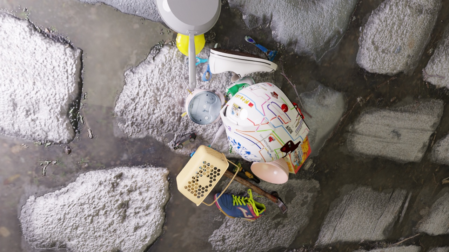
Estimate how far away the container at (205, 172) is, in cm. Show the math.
Endpoints: (219, 151), (185, 196)
Actual span ≈ 19.7 cm
Span in pixels = sqrt((219 - 185)^2 + (196 - 151)^2) = 56 px
Focal length ≈ 320 px
Distance from the camera = focal length * actual span / span in pixels = 320 * 19.7 / 56 = 112.6 cm
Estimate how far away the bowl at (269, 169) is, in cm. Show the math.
Endpoints: (251, 170), (288, 170)
Actual span ≈ 14.5 cm
Span in pixels = 288 - 251 = 37 px
Distance from the camera = focal length * actual span / span in pixels = 320 * 14.5 / 37 = 125.4 cm
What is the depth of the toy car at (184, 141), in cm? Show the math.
Endpoints: (173, 147), (196, 134)
Actual span ≈ 9.2 cm
Span in pixels = sqrt((196 - 173)^2 + (147 - 134)^2) = 26 px
Distance from the camera = focal length * actual span / span in pixels = 320 * 9.2 / 26 = 113.2 cm
